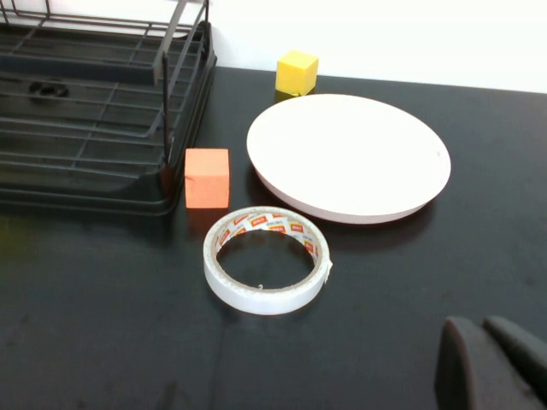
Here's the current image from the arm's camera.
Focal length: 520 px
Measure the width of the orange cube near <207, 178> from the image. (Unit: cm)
roughly 3.6 centimeters
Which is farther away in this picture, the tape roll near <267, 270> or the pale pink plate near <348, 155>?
the pale pink plate
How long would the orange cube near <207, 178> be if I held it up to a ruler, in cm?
roughly 5.2 centimeters
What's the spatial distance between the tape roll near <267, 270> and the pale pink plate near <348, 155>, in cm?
roughly 18.0 centimeters
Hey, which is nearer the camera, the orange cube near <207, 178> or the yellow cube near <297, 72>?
the orange cube
